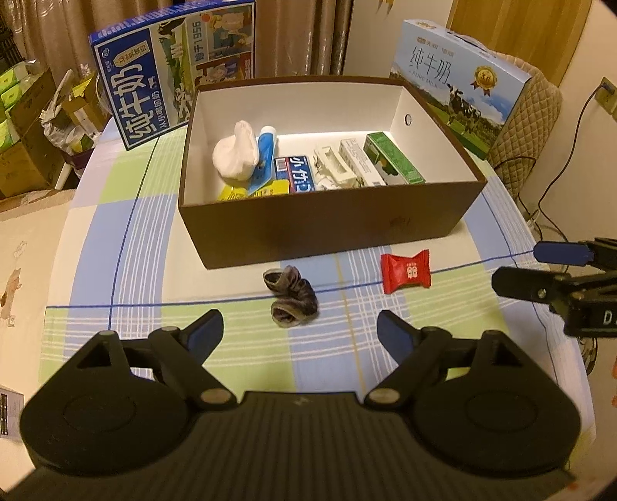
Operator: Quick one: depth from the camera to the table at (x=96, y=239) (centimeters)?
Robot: 34.1 centimeters
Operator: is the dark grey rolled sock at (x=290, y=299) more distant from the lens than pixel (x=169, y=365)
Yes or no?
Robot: yes
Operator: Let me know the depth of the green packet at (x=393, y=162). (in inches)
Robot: 14.8 inches
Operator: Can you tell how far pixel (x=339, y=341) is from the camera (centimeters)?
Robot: 30.0 centimeters
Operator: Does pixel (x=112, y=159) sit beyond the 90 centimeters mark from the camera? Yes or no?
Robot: no
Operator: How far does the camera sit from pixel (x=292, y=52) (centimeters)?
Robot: 121.7 centimeters
